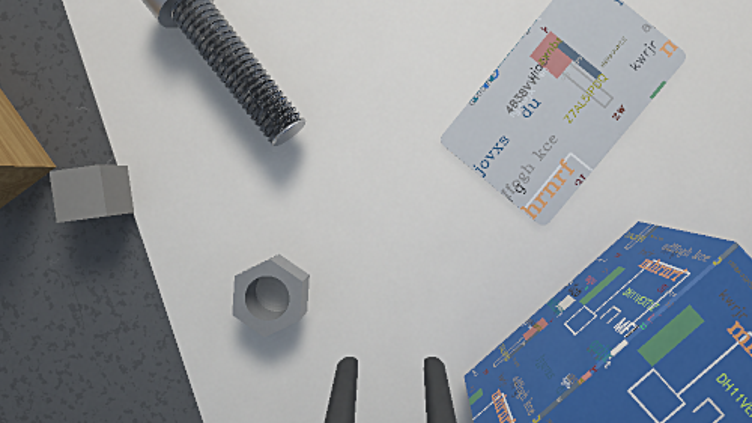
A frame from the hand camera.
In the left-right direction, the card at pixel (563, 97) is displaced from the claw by 66 mm right.
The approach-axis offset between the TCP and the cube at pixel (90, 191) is 81 mm.
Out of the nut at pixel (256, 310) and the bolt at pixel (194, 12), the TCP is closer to the nut.
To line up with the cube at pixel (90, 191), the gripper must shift left.
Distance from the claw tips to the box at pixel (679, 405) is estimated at 81 mm.
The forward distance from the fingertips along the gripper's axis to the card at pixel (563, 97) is 109 mm.
